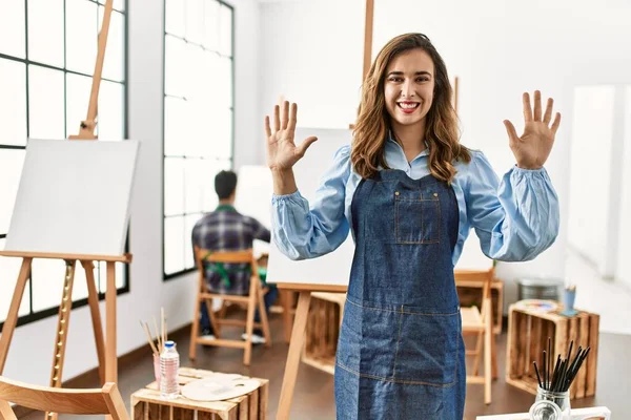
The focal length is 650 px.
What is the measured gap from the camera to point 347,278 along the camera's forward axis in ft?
8.15

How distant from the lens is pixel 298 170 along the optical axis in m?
2.64

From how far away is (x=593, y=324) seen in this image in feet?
12.5

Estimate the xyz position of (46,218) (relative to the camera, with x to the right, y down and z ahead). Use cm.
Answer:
(-119, 4, 287)

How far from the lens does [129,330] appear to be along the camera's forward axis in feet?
14.0

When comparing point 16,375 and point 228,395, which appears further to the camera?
point 16,375

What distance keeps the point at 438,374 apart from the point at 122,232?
1669 millimetres

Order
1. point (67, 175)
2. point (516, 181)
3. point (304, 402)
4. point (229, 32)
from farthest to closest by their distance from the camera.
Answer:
1. point (229, 32)
2. point (304, 402)
3. point (67, 175)
4. point (516, 181)

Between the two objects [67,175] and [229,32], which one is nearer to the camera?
[67,175]

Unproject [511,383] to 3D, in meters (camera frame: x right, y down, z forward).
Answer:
(1.20, 1.06, 3.97)

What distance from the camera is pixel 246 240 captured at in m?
4.46

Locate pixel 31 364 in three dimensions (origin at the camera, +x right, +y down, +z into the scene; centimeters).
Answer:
(-147, 80, 335)

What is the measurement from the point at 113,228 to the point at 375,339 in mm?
1593

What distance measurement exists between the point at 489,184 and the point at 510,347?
2.60 metres

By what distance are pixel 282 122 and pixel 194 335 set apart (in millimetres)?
3005

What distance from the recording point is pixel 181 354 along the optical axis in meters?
4.47

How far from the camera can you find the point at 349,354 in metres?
1.68

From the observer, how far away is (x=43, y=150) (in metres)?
2.93

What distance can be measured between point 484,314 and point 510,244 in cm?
239

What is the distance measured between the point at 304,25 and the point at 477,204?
4.85 metres

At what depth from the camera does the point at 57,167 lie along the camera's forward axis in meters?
2.91

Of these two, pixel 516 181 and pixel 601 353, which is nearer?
pixel 516 181

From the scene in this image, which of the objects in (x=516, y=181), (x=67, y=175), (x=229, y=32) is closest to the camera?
(x=516, y=181)
